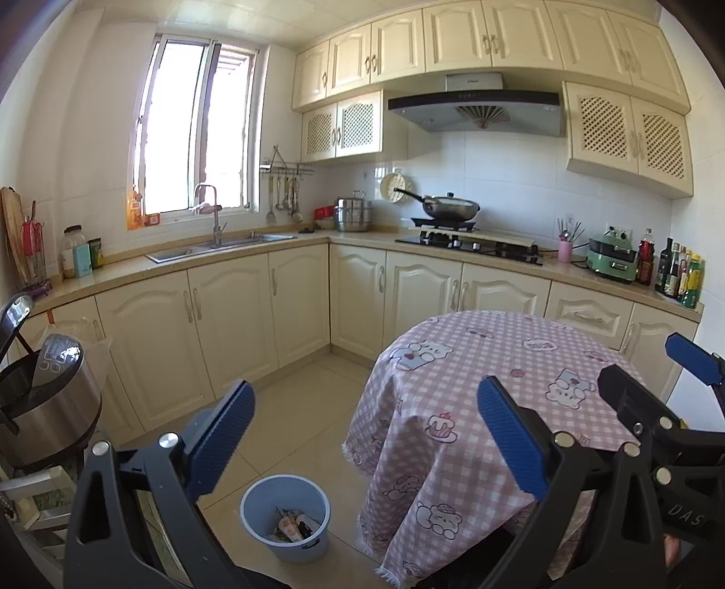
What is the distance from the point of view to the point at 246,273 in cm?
122.8

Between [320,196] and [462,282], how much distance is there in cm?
149.9

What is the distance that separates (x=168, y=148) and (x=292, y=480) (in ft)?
6.233

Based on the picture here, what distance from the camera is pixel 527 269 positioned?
3.287 feet

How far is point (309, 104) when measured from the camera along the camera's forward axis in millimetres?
1650

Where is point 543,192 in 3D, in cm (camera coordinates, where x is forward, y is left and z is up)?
(129.8, -104.2, 64.6)

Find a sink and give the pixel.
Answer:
[210,247]

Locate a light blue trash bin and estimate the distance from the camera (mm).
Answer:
(286, 517), 675 mm

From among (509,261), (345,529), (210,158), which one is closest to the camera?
(345,529)

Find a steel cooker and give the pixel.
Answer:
[41,408]

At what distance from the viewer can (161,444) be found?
6.3 centimetres

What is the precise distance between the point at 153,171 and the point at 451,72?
181.5cm

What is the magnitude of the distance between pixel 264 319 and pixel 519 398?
49.69 inches

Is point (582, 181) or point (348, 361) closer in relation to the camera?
point (582, 181)

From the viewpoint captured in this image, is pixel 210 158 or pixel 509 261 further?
pixel 210 158

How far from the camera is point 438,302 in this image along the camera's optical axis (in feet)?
4.280

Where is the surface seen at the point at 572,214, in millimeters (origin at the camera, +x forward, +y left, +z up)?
(1214, -1194, 508)

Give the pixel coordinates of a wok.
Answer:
(448, 211)

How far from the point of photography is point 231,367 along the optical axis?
125.7 cm

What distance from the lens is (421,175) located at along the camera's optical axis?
1.749 meters

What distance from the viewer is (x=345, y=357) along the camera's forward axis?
1822 mm

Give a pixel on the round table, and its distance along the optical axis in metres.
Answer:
(485,351), 0.521 metres
